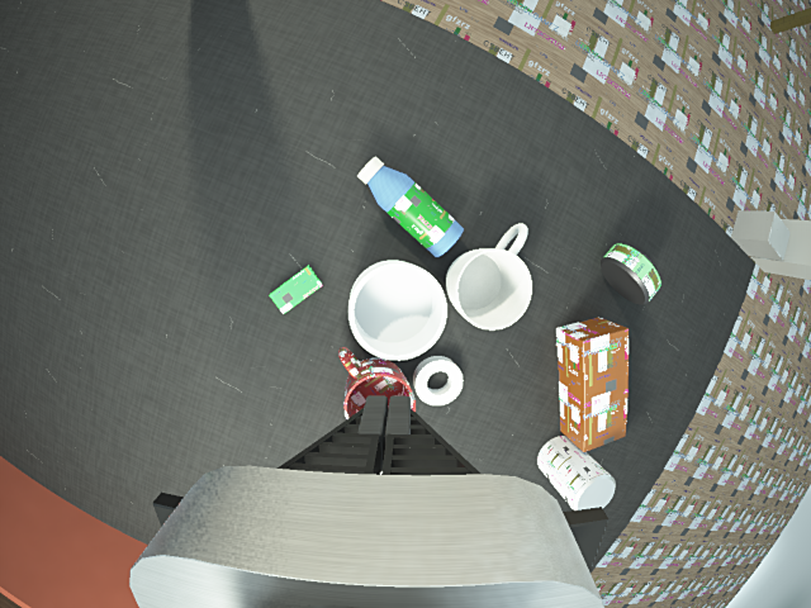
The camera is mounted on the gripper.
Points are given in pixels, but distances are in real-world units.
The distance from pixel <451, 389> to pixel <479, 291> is 125 mm.
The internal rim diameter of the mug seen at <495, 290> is 83 mm.
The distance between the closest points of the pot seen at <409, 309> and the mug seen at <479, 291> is 8 mm.
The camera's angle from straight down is 13 degrees.
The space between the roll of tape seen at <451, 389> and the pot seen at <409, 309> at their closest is 30 mm.
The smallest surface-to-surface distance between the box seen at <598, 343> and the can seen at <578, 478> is 7 mm.
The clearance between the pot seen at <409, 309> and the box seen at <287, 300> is 34 mm.
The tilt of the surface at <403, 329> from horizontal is 0 degrees.
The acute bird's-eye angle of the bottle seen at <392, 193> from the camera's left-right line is 42 degrees.
